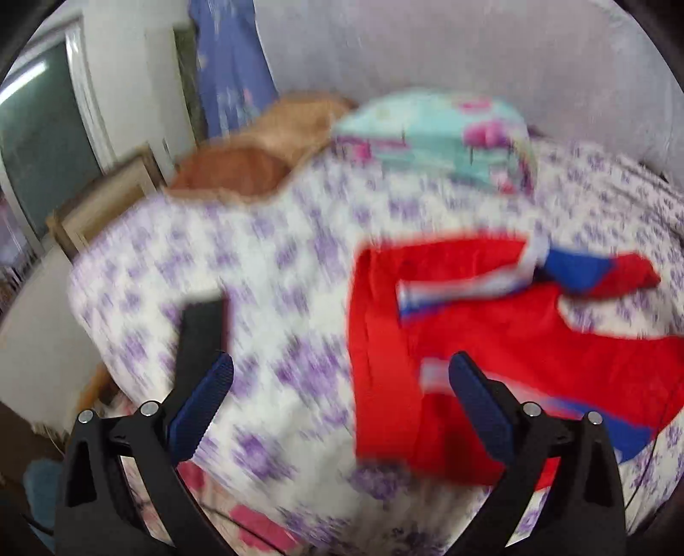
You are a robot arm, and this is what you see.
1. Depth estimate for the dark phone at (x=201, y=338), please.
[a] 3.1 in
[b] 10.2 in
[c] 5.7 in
b
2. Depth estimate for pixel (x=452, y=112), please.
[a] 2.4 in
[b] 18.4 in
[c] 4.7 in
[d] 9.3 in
b
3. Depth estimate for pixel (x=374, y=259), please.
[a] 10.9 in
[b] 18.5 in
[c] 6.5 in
a
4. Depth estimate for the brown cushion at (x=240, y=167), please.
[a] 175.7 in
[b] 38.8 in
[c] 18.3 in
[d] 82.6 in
c
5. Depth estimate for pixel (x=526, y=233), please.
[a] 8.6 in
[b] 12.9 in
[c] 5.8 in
b
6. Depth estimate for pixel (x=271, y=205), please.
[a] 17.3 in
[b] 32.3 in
a
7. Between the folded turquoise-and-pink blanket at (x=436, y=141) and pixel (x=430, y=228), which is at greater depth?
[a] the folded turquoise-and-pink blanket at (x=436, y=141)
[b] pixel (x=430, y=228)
a
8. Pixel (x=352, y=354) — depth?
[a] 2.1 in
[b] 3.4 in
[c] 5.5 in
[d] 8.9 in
d
